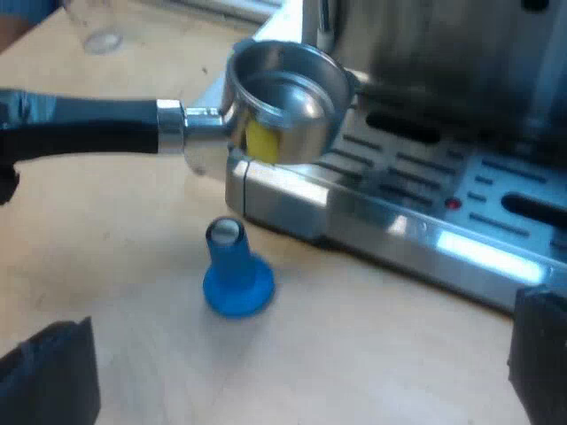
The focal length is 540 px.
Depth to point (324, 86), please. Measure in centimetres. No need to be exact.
It's about 26 cm away.

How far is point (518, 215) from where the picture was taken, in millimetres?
340 mm, roughly.

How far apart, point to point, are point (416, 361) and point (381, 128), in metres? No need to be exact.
Just about 0.17 m.

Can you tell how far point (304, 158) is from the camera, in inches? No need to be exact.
Depth: 10 in.

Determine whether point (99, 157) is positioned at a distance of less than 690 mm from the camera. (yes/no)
yes

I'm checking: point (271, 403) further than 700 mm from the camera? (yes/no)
no

